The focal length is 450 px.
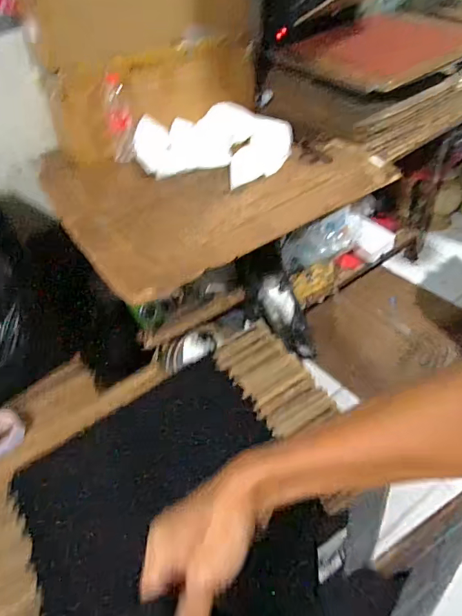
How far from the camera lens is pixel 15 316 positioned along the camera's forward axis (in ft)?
3.375

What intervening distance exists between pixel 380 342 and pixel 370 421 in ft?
4.900

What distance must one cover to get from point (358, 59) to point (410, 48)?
0.190 metres

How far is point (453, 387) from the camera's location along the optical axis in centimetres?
31.8

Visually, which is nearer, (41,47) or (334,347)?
(41,47)

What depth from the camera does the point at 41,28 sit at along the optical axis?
0.974 m

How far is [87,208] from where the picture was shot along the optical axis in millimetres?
1112

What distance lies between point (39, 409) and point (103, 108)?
2.570ft

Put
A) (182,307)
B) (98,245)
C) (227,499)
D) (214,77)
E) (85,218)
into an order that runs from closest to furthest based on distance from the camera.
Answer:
(227,499), (98,245), (85,218), (214,77), (182,307)

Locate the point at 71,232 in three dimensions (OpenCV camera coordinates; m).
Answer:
(-0.375, -0.179, 1.023)

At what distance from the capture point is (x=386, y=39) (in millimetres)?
1360

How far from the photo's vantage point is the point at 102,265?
3.055 ft

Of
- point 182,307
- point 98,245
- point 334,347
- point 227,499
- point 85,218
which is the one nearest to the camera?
point 227,499

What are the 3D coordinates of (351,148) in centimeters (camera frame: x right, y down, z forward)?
(35.4, -47.1, 128.3)

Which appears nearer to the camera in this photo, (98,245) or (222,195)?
(98,245)

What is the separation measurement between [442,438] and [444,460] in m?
0.015

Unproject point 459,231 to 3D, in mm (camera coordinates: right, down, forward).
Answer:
(1152, -399, 2295)

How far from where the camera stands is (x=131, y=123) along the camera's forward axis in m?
1.176

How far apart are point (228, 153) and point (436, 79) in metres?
0.697

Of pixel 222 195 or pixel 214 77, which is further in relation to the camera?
pixel 214 77

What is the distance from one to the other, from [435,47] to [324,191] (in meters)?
0.710

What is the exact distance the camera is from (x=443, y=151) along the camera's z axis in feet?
5.601

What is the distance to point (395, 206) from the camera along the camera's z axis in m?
2.035
